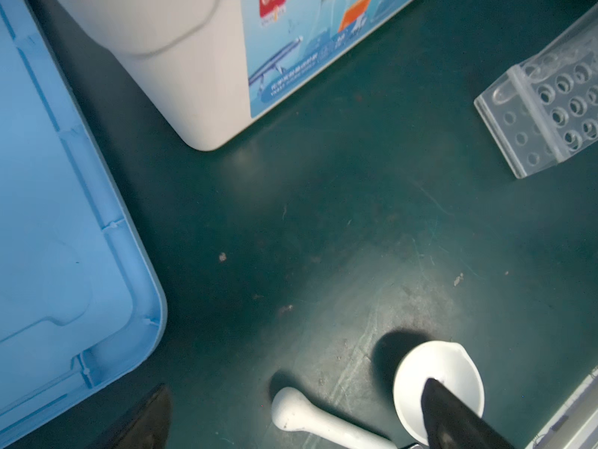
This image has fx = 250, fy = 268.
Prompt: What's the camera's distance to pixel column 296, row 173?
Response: 202 mm.

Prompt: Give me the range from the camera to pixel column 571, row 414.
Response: 192 mm.

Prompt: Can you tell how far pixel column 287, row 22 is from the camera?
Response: 134 mm.

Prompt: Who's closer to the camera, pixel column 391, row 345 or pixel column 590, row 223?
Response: Pixel column 391, row 345.

